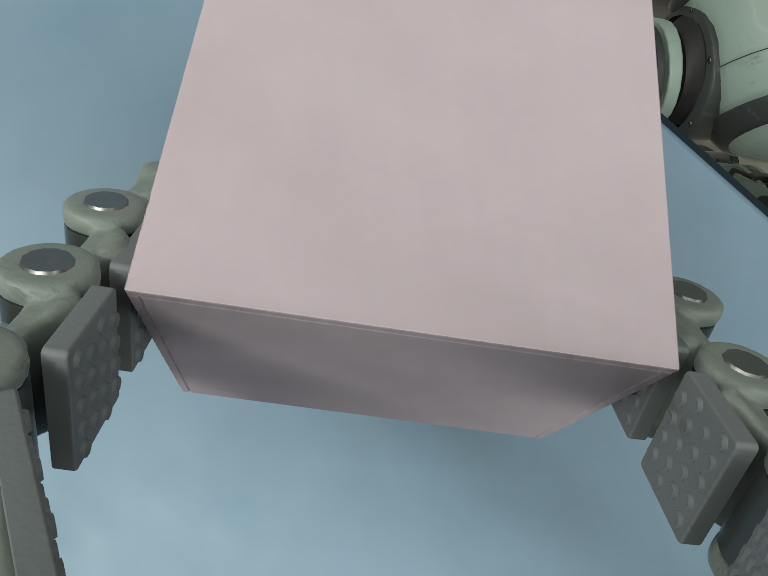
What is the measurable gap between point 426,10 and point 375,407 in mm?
87

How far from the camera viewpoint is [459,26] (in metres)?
0.13

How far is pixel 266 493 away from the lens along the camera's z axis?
218 millimetres

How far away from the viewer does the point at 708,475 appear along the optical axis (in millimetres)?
102

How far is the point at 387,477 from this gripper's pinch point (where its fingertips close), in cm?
10.1

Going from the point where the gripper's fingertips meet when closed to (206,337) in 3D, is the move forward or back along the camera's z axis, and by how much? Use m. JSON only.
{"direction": "back", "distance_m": 0.029}

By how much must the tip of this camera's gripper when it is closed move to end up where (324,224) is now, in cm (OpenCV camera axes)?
(-1.2, -0.5, -3.8)

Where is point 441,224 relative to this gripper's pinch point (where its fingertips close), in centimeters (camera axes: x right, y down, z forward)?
(0.7, -0.5, -3.5)

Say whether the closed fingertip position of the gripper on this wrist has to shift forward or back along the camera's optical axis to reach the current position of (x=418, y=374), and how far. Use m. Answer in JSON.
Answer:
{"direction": "back", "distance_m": 0.022}

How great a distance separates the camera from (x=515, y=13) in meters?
0.14

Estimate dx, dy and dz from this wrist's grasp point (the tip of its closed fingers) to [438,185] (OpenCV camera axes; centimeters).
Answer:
(0.7, -1.3, -3.2)

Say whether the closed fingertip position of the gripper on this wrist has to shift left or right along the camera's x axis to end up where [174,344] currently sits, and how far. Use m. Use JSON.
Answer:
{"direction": "left", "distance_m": 0.042}

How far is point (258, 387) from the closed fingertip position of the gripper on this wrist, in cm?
4.1

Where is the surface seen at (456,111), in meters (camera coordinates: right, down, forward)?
(0.013, -0.033, 0.124)

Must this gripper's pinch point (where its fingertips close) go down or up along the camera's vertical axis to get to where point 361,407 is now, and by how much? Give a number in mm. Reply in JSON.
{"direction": "down", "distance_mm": 33}

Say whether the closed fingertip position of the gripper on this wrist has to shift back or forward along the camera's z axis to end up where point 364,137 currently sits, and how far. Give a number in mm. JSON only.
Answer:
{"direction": "back", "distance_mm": 30}

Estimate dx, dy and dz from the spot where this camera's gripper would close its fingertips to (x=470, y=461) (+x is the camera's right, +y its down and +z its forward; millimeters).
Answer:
(27, 64, 78)

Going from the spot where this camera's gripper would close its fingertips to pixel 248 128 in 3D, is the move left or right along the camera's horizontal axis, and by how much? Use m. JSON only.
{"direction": "left", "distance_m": 0.026}

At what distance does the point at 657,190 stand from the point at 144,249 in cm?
9.1

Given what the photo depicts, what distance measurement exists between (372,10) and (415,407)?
0.08 m
